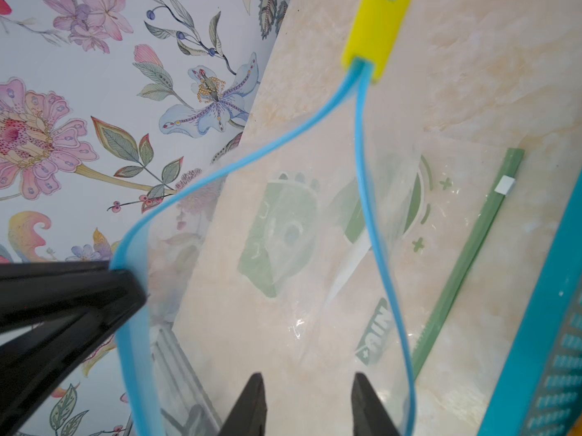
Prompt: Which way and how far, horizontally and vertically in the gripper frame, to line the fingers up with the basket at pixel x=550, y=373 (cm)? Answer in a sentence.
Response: It's 11.5 centimetres right and 2.8 centimetres down in the gripper's frame.

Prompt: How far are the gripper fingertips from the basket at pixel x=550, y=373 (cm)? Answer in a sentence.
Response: From the fingertips, the distance to the basket comes to 12.2 centimetres.

